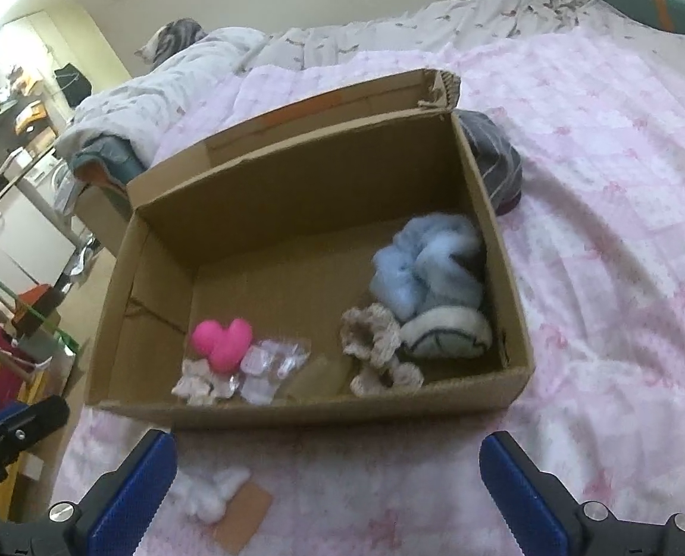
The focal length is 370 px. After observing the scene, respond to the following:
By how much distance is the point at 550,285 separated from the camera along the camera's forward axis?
256mm

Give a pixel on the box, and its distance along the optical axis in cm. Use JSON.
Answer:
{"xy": [309, 411], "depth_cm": 17.3}

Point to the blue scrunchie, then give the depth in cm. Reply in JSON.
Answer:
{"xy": [428, 269], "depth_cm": 22.4}

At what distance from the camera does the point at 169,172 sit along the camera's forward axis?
362 mm

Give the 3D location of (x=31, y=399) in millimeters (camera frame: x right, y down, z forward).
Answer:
(-1260, 436, 1017)

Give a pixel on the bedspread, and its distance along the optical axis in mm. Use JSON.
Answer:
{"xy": [631, 217], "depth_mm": 245}

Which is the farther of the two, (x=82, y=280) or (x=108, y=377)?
(x=82, y=280)

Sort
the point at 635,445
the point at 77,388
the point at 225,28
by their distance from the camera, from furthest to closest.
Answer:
the point at 77,388 → the point at 225,28 → the point at 635,445

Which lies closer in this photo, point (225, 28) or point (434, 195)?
point (434, 195)

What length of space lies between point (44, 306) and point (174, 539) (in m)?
1.69

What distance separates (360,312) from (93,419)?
1.022ft

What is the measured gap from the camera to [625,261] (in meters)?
0.23

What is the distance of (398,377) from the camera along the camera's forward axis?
229mm

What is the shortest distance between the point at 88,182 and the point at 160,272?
1.240ft

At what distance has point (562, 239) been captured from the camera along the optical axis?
27.7 centimetres

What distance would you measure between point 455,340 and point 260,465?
15.6 cm

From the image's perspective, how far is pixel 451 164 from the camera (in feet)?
0.87

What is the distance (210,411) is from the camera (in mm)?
180

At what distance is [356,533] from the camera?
0.18 meters

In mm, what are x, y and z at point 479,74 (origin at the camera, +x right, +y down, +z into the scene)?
(248, -381, 562)
